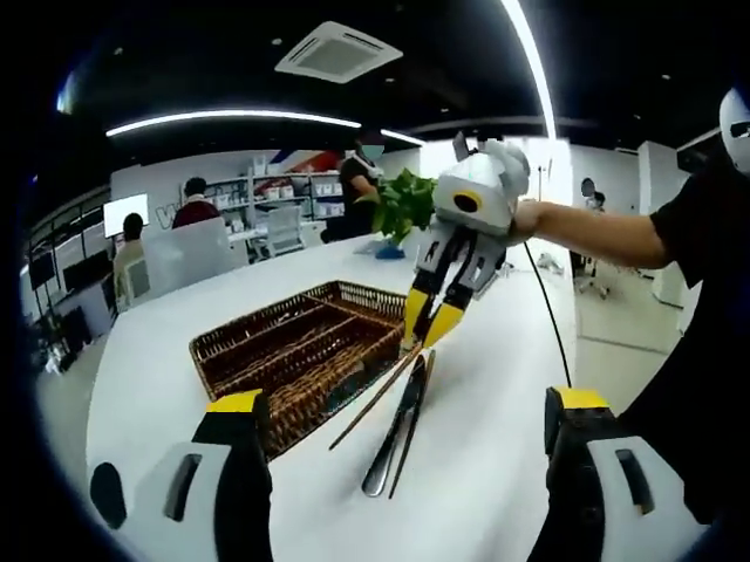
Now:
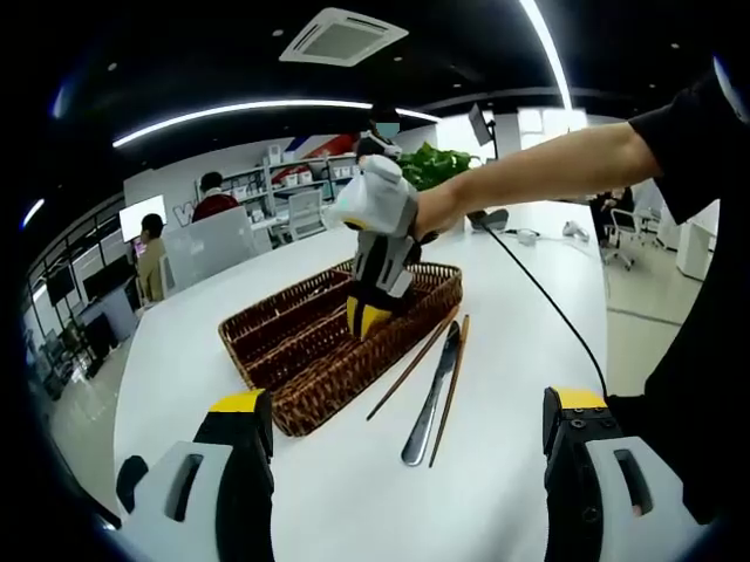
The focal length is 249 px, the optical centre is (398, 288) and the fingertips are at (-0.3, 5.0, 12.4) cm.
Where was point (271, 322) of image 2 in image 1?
[240, 344]
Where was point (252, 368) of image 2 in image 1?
[220, 391]
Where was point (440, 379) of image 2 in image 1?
[402, 413]
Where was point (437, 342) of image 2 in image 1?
[402, 375]
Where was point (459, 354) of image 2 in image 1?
[423, 388]
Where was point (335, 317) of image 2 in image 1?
[303, 345]
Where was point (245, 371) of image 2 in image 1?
[213, 394]
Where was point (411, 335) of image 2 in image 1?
[375, 369]
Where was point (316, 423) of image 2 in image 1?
[281, 449]
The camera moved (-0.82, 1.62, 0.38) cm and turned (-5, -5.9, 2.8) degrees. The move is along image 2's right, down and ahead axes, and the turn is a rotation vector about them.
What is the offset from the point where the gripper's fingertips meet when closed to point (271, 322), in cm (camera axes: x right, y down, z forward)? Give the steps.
In image 1: (240, 344)
Lens distortion: too large to triangulate
Depth by eye ~ 32.3 cm
Right of the camera ~ -18.4 cm
Down from the camera ~ 5.0 cm
Offset = (right, down, depth) - fingertips = (-18.4, 5.0, 32.3) - (-0.3, 5.0, 12.4) = (-18.1, 0.0, 19.9) cm
Would the fingertips close on that exact spot? no
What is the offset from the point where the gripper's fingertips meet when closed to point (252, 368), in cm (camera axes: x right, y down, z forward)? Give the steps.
In image 1: (220, 391)
Lens distortion: too large to triangulate
Depth by eye ~ 23.0 cm
Right of the camera ~ -16.2 cm
Down from the camera ~ 8.9 cm
Offset = (right, down, depth) - fingertips = (-16.2, 8.9, 23.0) - (-0.3, 5.0, 12.4) = (-15.9, 3.9, 10.6) cm
Would the fingertips close on that exact spot? no
